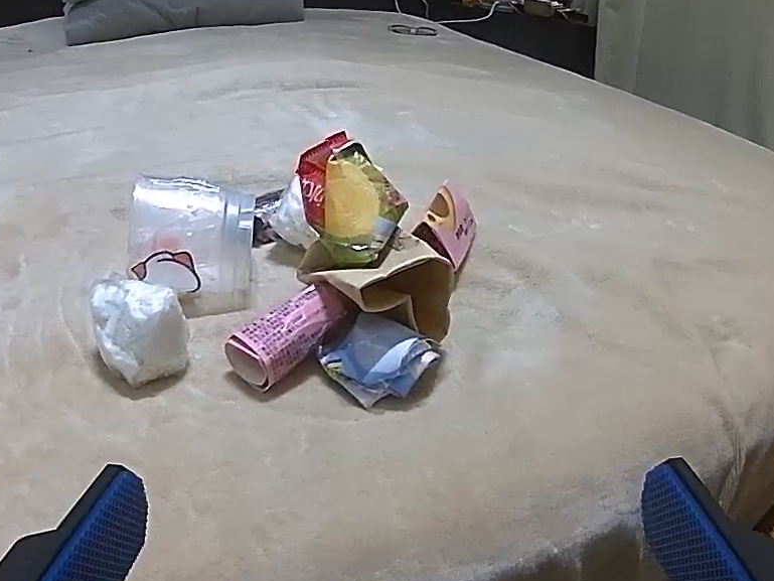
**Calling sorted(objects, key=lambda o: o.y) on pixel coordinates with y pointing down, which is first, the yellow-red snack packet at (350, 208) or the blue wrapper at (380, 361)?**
the yellow-red snack packet

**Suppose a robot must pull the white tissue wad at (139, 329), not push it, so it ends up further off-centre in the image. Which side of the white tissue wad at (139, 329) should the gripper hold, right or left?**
left

